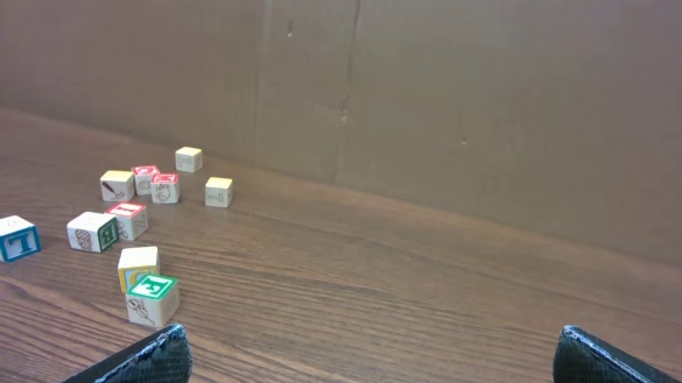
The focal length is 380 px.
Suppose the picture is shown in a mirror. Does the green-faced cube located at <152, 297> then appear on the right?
yes
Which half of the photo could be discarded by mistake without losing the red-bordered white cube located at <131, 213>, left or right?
right
